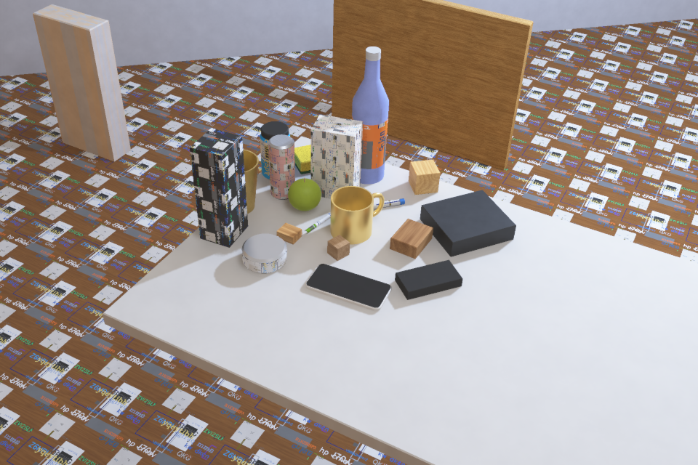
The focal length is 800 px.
- How long is the box at 219,187 physically?
- Around 0.23 meters
- Does the block at 411,238 measure wider than 0.027 meters across? Write 1 for yes and 0 for no.
- 1
- How much distance separates the camera from the box at 219,187?
- Around 1.48 meters
- Find the depth of the phone.
- Around 1.48 meters
